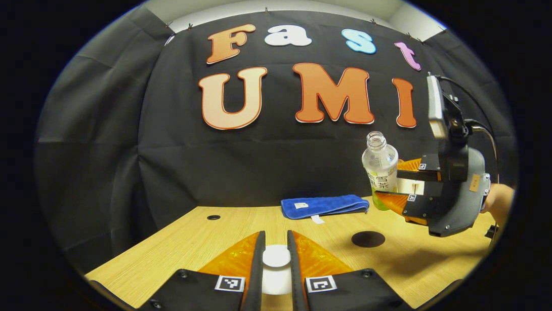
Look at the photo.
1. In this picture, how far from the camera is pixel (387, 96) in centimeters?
59.5 cm
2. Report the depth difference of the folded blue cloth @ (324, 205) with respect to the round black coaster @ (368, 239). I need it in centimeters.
27.2 cm
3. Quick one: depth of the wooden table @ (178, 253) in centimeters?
29.2 cm
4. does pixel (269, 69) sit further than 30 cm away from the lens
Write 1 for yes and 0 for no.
1
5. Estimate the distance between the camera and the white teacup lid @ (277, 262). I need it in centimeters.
8.8 cm
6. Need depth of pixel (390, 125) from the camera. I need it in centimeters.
60.3 cm
